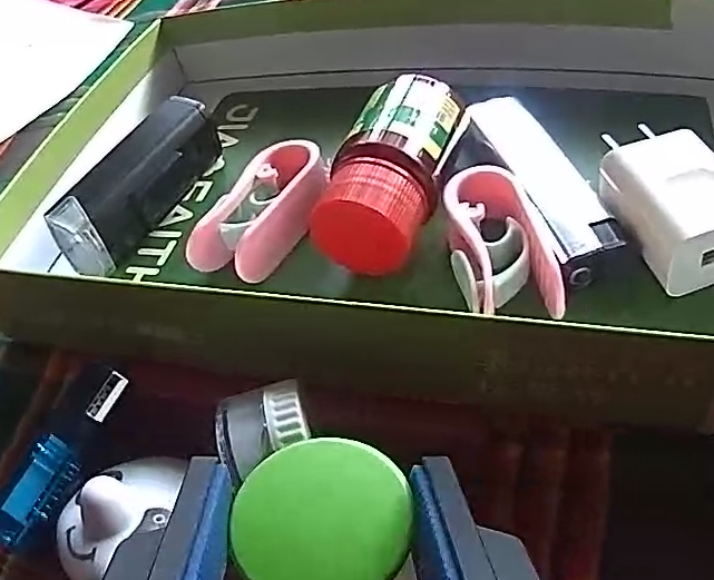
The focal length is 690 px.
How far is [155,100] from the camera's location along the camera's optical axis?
271mm

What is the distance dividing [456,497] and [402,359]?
0.148 ft

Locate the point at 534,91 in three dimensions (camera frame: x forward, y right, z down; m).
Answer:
(0.233, 0.064, -0.071)

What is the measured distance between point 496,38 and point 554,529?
17.4 cm

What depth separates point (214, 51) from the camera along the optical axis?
0.903 feet

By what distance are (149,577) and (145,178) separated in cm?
15.2

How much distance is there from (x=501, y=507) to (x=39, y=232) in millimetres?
170

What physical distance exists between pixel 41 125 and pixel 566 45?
24.1cm

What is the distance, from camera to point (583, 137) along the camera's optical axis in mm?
213

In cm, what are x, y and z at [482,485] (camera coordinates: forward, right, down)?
(14.6, 2.8, 4.3)

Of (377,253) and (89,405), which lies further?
(377,253)

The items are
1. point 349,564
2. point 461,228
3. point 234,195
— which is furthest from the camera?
point 234,195

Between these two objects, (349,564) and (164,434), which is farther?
(164,434)

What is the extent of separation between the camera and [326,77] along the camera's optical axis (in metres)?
0.267

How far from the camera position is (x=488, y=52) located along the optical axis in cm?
24.1

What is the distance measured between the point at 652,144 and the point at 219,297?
12.3 cm

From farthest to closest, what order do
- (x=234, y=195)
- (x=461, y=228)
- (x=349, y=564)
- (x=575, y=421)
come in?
1. (x=234, y=195)
2. (x=461, y=228)
3. (x=575, y=421)
4. (x=349, y=564)

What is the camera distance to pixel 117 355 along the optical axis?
7.35 inches

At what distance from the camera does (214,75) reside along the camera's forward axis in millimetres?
284

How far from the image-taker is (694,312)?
0.528 feet

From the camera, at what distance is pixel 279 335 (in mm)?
154

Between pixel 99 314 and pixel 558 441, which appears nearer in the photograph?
pixel 558 441

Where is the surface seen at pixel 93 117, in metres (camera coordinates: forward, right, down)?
(0.236, -0.097, -0.065)
